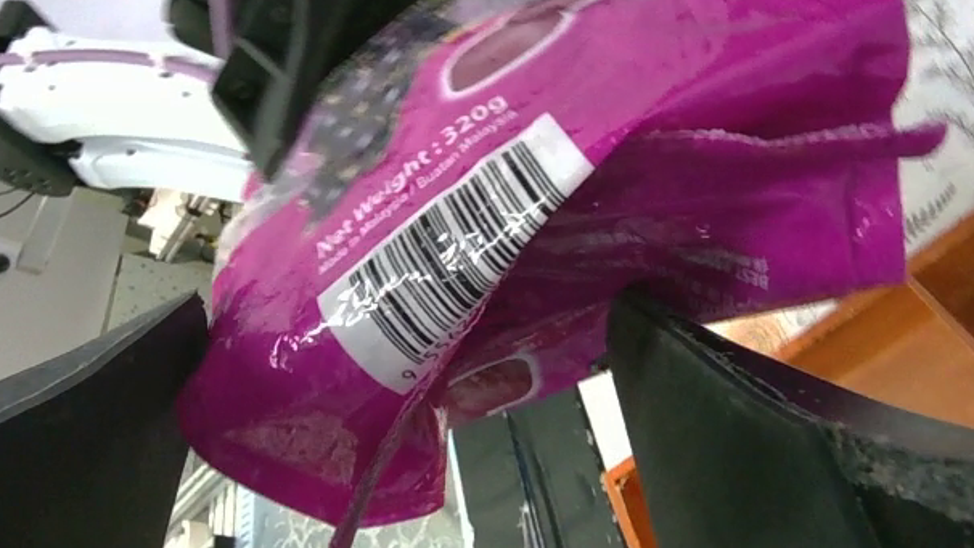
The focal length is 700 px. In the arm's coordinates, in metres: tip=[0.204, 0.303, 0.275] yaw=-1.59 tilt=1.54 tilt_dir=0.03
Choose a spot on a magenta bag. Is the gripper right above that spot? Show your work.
Magenta bag: pixel (606, 126)
Going straight down, the gripper lands at: (943, 498)
Offset right in the picture ≈ 0.065 m, after correcting for the viewing angle (in raw pixels, the point is left of the landing spot)
Offset up in the picture ≈ -0.007 m, after correcting for the viewing angle (in raw pixels, the point is above the landing spot)
Picture right, in the arm's axes = (cos(yaw), sin(yaw)) = (cos(-1.59), sin(-1.59)) = (-0.019, -1.000)
Picture up, in the arm's axes = (-sin(yaw), cos(yaw)) = (1.000, -0.019)
Move = offset right × picture right + offset up × picture up = 0.065 × (-0.019, -1.000) + (-0.007) × (1.000, -0.019) = (-0.008, -0.065) m
New position = tip + move = (0.204, 0.303) + (-0.008, -0.065) = (0.196, 0.238) m
Length of the move = √((-0.008)² + (-0.065)²) = 0.065 m
Lined up (within 0.02 m)? 0.065 ≥ 0.02, so no
